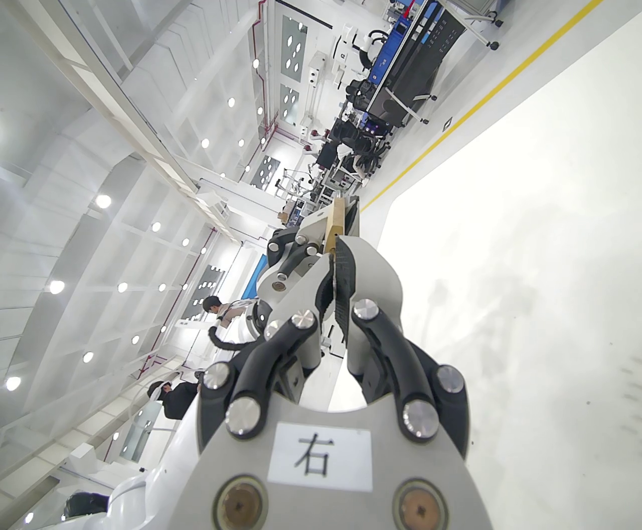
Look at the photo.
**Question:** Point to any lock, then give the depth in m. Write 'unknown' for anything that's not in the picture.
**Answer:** unknown

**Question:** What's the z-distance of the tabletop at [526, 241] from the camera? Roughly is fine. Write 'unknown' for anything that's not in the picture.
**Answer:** about 0.2 m

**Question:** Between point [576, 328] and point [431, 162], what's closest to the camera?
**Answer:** point [576, 328]

